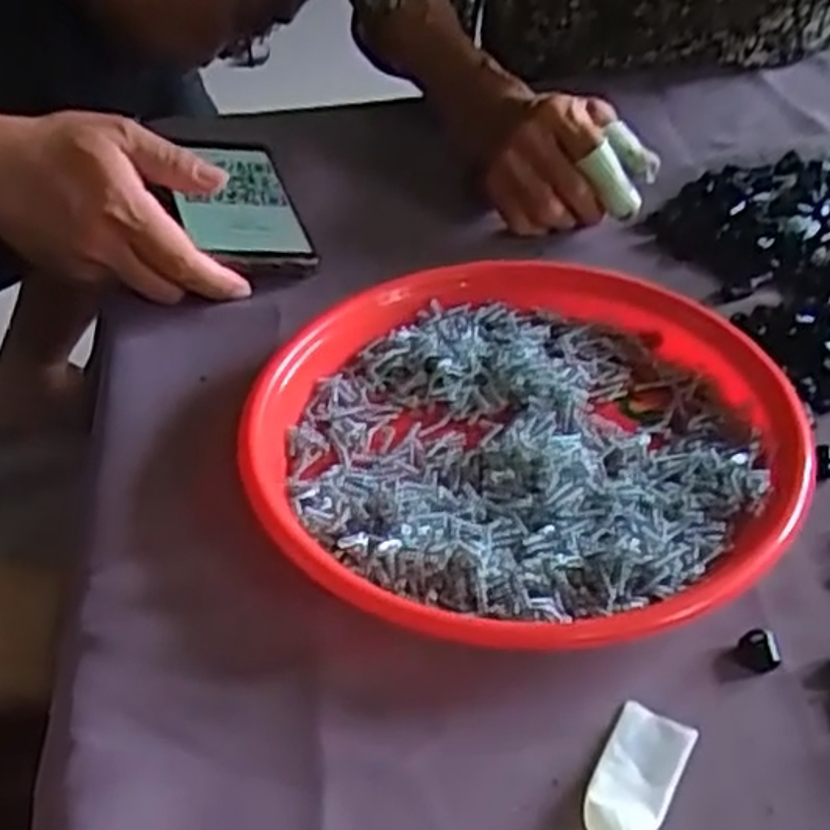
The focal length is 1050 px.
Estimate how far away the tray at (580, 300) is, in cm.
46.9
